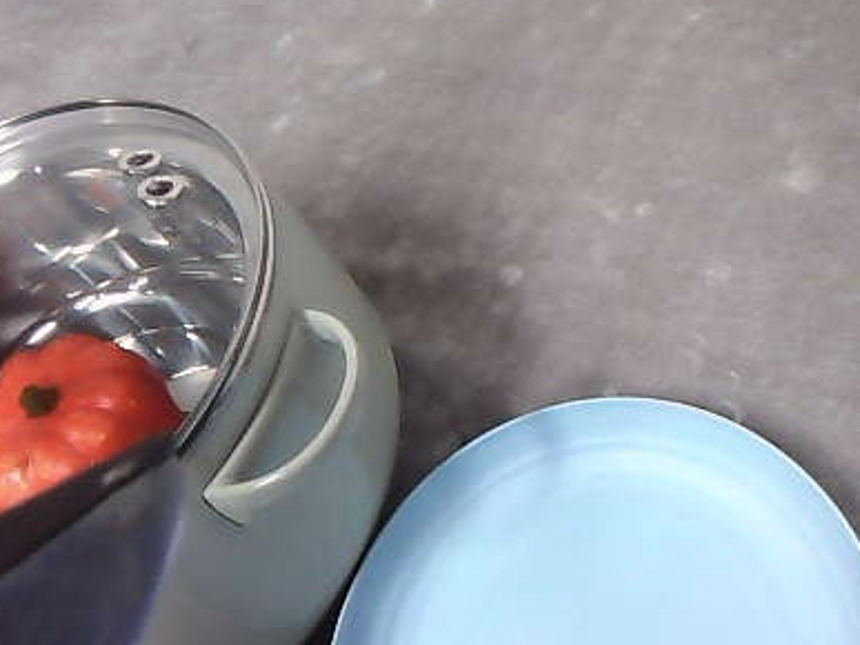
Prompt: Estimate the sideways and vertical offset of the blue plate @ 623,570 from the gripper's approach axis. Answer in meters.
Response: right: 0.034 m, then down: 0.175 m

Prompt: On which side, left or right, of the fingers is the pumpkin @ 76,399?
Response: left

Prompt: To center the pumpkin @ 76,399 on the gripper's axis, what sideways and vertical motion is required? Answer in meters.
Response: left: 0.171 m, then down: 0.109 m

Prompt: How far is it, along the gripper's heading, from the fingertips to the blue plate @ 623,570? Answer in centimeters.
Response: 20.1 cm

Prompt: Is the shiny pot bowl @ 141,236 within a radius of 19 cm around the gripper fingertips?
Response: no

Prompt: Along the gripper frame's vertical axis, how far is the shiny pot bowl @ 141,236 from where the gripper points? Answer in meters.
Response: down: 0.076 m

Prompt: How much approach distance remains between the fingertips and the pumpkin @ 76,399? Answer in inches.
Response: 8.6 in

